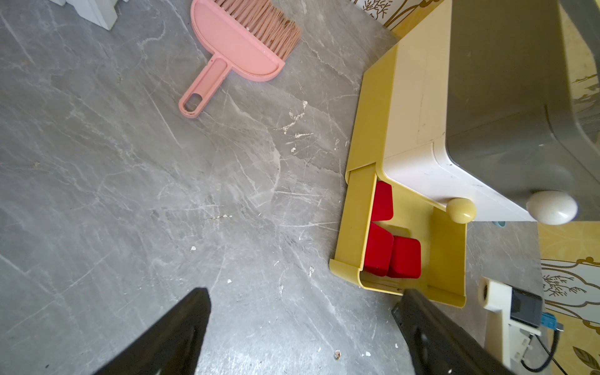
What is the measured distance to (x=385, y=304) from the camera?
312mm

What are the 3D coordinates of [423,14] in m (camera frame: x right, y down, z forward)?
(0.233, -0.301, 0.401)

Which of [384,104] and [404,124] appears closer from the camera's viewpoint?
[404,124]

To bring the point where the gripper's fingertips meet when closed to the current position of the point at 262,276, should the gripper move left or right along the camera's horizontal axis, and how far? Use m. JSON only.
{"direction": "left", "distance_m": 0.045}

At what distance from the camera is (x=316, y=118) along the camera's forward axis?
11.99 inches

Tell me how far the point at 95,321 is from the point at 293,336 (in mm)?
189

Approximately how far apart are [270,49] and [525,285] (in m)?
0.74

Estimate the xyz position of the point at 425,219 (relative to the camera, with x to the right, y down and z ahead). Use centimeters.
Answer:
(21.9, 6.2, 37.0)

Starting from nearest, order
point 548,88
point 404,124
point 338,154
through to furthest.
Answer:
1. point 548,88
2. point 404,124
3. point 338,154

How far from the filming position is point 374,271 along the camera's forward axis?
0.28m

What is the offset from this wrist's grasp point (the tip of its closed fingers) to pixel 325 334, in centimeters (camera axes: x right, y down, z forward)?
(2.9, 13.0, 16.8)

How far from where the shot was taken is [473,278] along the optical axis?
1.362 ft

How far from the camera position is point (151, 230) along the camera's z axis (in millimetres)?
201

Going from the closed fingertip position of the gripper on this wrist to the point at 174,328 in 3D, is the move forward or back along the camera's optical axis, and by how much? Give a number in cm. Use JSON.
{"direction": "back", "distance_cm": 2.2}

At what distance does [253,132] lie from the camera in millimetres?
260

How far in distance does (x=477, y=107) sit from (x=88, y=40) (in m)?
0.36

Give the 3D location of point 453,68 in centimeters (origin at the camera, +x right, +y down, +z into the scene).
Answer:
(14.5, -10.1, 20.0)

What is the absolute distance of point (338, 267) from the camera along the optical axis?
0.851 feet

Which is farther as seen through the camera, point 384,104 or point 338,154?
point 338,154

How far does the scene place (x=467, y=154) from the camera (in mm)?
170

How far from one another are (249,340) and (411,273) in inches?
9.01

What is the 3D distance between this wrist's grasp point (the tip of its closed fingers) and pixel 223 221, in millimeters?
161

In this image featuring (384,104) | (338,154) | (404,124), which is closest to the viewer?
(404,124)

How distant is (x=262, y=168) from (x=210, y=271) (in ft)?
0.39

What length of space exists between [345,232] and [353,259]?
0.116 ft

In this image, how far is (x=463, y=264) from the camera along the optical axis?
12.36 inches

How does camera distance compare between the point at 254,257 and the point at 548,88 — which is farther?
the point at 254,257
